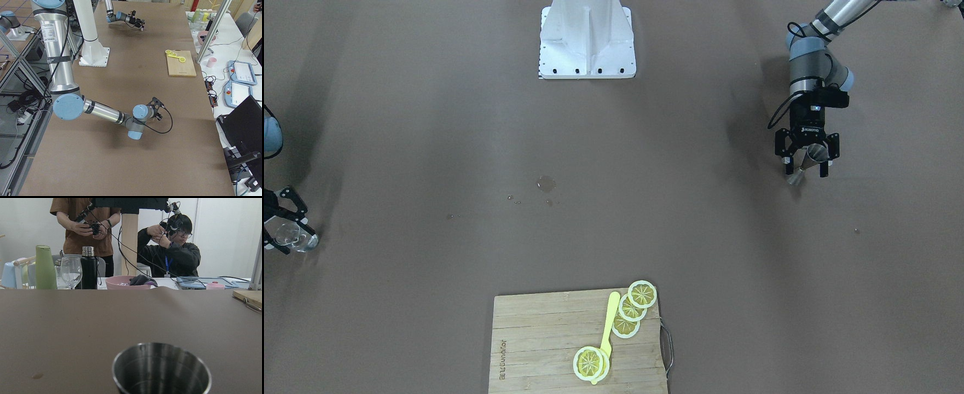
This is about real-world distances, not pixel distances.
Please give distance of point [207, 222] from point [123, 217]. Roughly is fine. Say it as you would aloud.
One hundred eighty-two centimetres
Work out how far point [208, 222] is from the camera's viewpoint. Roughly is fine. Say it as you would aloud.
Two hundred sixty centimetres
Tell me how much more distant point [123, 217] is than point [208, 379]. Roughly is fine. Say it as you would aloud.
One hundred nine centimetres
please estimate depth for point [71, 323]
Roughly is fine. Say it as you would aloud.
Forty-one centimetres
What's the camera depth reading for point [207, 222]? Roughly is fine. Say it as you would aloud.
Two hundred sixty centimetres
